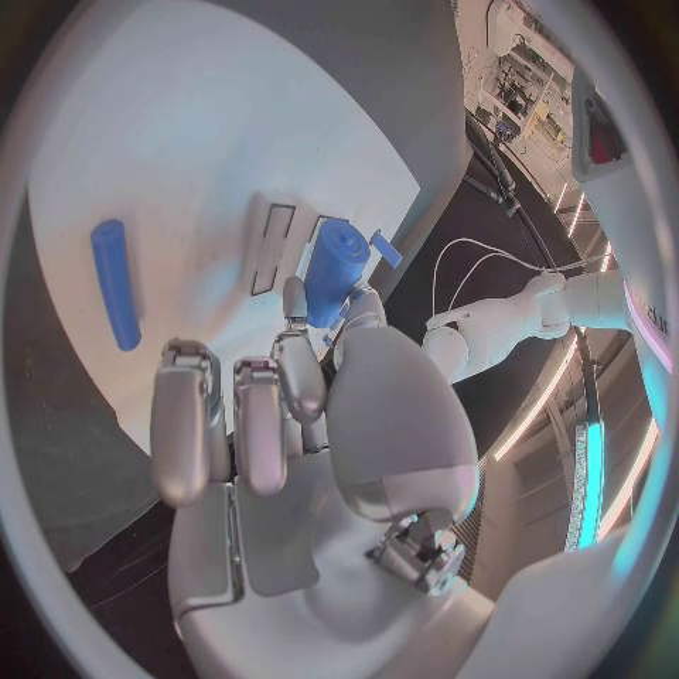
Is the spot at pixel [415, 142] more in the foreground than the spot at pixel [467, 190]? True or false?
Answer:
True.
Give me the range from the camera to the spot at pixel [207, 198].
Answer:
About 7.0 centimetres.
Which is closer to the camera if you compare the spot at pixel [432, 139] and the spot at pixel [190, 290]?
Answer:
The spot at pixel [190, 290].
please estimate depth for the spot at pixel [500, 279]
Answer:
About 50.6 centimetres.
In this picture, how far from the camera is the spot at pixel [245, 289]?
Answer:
About 13.0 centimetres.
